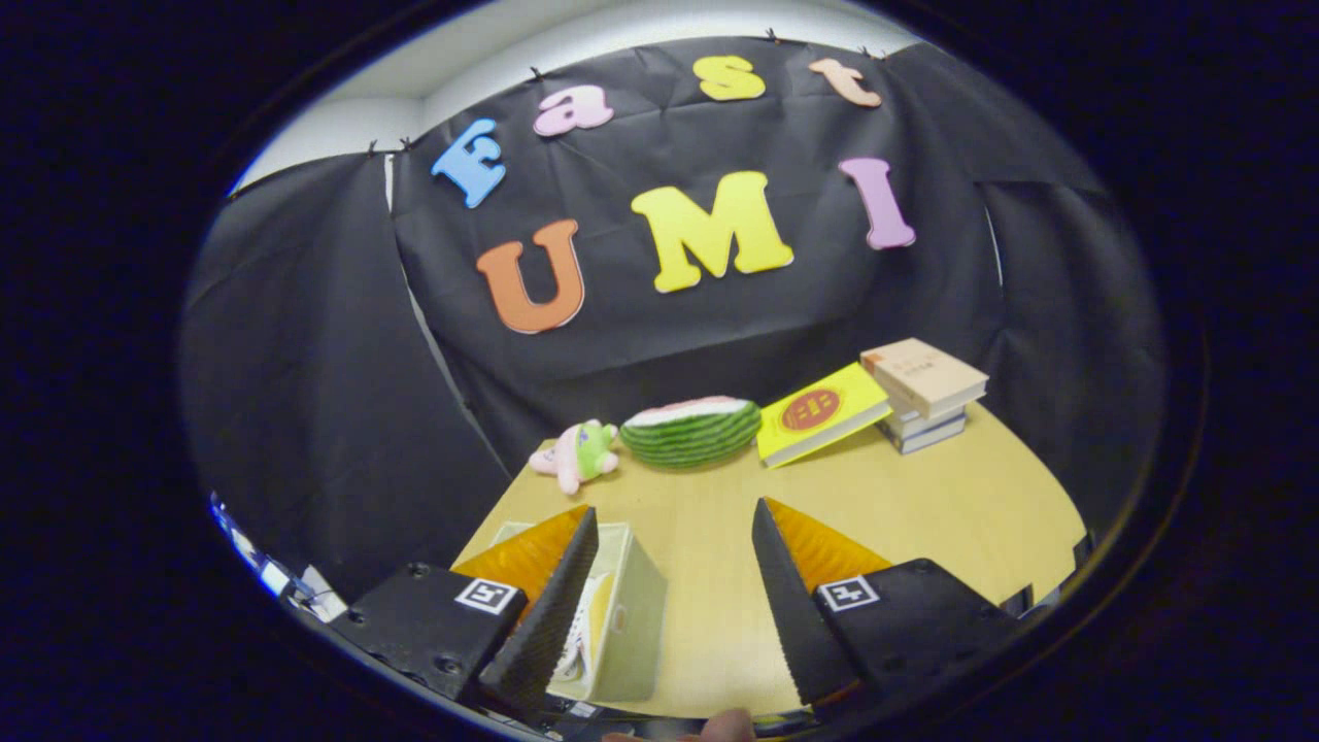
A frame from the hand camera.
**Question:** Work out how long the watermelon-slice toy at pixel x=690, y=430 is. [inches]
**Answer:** 11.0

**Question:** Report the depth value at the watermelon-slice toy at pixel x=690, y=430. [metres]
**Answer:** 0.614

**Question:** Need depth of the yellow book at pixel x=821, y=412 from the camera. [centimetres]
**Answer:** 59.8

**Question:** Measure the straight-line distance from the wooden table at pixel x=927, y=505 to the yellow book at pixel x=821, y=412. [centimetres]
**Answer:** 30.4

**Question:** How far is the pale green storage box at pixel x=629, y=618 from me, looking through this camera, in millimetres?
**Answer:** 256

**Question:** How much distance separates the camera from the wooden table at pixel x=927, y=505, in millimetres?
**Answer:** 366

